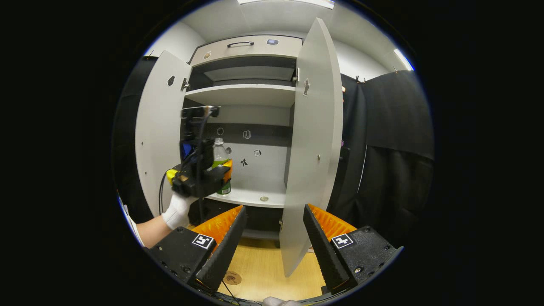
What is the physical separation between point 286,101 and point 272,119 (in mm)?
145

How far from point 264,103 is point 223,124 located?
240mm

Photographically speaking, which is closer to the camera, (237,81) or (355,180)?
(237,81)

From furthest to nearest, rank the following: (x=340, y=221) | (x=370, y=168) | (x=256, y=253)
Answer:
1. (x=370, y=168)
2. (x=256, y=253)
3. (x=340, y=221)

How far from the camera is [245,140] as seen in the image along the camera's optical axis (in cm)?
63.5

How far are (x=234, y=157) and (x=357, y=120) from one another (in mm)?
980

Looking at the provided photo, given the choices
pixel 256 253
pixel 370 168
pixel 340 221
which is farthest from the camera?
pixel 370 168

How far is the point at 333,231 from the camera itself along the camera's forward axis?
84 millimetres

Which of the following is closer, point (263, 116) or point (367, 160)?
point (263, 116)

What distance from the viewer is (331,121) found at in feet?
0.539

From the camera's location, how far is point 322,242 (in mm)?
75

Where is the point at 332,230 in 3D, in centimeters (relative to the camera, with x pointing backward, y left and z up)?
(-8.6, -5.2, -6.6)

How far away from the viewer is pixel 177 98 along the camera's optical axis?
30.3 centimetres

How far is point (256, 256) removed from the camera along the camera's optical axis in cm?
42.4

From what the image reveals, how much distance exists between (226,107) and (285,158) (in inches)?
17.27

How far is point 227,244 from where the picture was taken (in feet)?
0.249

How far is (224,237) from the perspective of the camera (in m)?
0.082

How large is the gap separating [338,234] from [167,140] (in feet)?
1.666

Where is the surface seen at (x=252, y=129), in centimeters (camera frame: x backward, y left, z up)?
(-62.1, 9.8, 18.9)

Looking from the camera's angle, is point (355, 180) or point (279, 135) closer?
point (279, 135)

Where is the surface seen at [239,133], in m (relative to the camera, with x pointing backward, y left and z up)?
(-0.625, 0.164, 0.172)

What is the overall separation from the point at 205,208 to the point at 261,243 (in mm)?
352

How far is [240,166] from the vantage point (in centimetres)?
67.1
